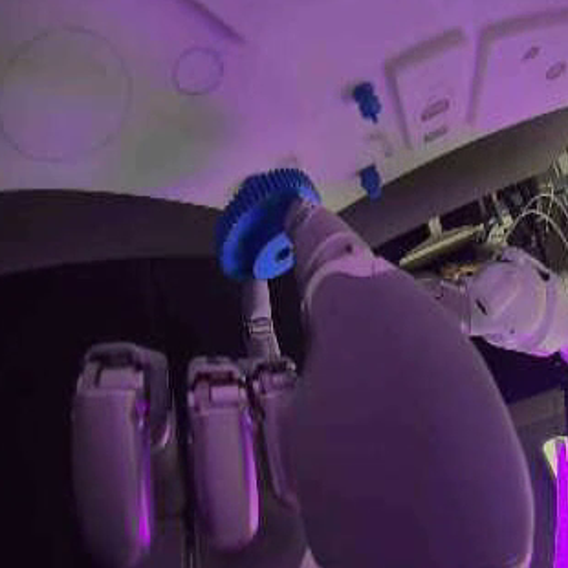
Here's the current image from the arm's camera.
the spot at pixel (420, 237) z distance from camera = 148.5 cm
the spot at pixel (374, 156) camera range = 22.7 cm
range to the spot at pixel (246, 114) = 14.0 cm
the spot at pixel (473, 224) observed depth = 125.1 cm
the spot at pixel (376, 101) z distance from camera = 14.0 cm
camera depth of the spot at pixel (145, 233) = 22.6 cm
